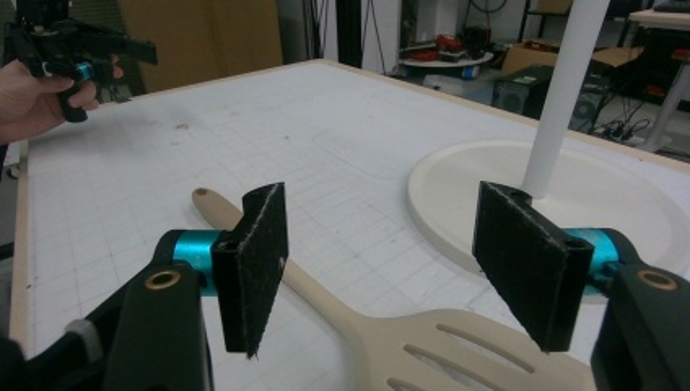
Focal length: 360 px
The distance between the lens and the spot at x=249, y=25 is 190.9 cm.
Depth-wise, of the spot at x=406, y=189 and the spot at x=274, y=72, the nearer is the spot at x=406, y=189.
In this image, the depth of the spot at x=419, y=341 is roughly 18.3 cm.
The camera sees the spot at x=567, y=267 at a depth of 6.3 cm.
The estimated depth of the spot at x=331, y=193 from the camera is 32.7 cm.
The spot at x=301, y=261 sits 25.4 cm from the camera.
